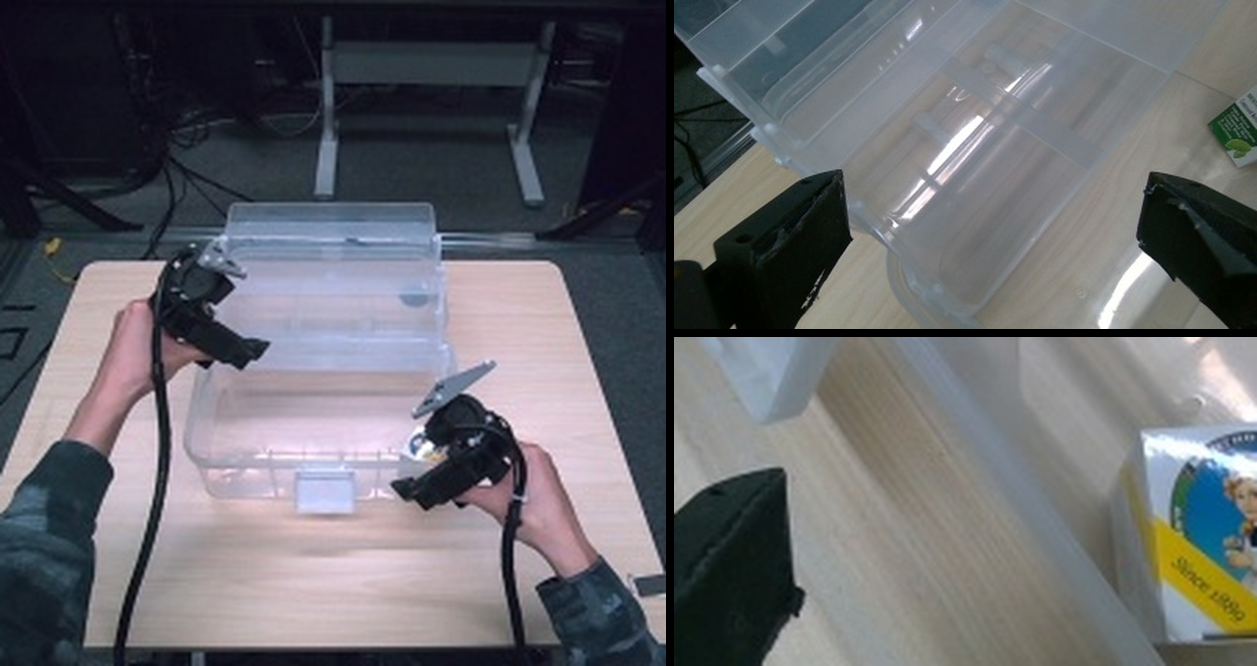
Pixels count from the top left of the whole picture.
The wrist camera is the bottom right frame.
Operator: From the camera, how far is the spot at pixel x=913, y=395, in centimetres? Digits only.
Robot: 21.6
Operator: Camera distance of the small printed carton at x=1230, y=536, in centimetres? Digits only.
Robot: 13.2
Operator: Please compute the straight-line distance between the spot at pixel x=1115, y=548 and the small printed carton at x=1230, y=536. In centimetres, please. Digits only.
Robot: 6.0
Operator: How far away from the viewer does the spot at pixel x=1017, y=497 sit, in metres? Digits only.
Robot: 0.203
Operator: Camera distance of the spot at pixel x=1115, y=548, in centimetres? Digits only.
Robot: 19.0
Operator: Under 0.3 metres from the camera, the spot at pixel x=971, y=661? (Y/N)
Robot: Y.
